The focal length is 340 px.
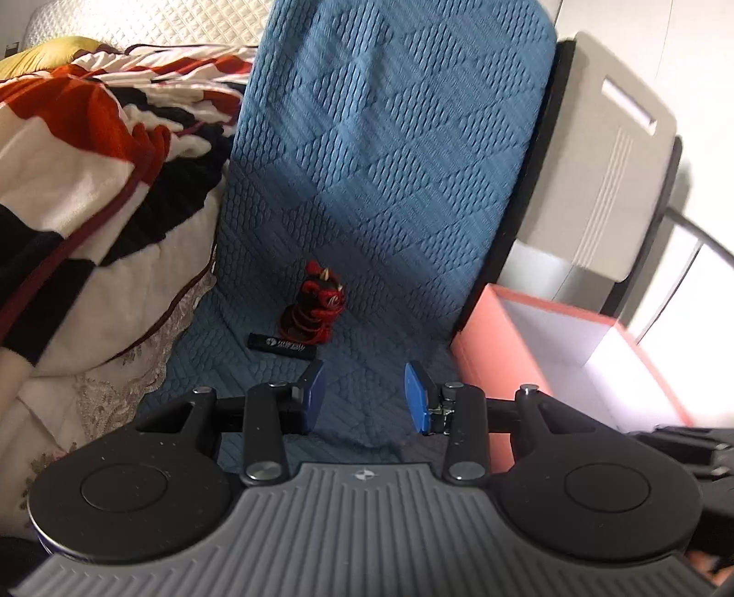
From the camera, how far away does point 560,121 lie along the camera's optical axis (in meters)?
0.366

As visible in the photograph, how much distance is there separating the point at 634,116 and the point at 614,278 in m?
0.288

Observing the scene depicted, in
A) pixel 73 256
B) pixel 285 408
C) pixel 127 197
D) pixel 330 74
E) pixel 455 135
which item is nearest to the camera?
pixel 285 408

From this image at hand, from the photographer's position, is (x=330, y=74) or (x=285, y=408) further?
(x=330, y=74)

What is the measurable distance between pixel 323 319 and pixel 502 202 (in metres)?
0.271

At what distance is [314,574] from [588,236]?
56.1cm

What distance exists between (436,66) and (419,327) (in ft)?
1.149

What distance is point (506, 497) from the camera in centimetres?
5.0

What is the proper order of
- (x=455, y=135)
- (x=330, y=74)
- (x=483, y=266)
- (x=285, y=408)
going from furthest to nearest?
(x=483, y=266)
(x=455, y=135)
(x=330, y=74)
(x=285, y=408)

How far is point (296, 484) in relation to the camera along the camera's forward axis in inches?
2.23

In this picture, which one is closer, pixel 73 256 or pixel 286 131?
pixel 73 256

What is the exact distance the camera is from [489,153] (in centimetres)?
38.4

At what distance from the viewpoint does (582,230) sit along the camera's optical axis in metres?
0.447

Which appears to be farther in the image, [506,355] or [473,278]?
[473,278]

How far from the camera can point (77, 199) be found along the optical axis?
0.600 feet

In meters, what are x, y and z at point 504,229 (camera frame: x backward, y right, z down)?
(-0.423, 0.184, -0.076)

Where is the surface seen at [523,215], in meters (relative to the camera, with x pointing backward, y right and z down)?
(-0.414, 0.209, -0.095)

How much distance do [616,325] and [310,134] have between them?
58.1 centimetres

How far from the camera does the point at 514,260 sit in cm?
117.7

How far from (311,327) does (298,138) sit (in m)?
0.226

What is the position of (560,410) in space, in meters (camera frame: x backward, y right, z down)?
(-0.080, 0.054, 0.034)

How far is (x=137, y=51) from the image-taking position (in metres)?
0.845

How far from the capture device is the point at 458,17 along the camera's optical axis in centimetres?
30.8
